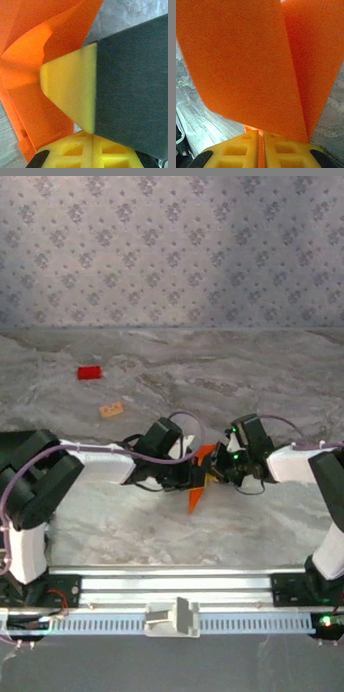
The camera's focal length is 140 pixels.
According to the wrist camera, the creased paper at (x=28, y=70) sits relative to the claw's center line at 4.7 cm up.
In the left-right direction, the creased paper at (x=28, y=70) is displaced from the claw by 3.4 cm to the left.
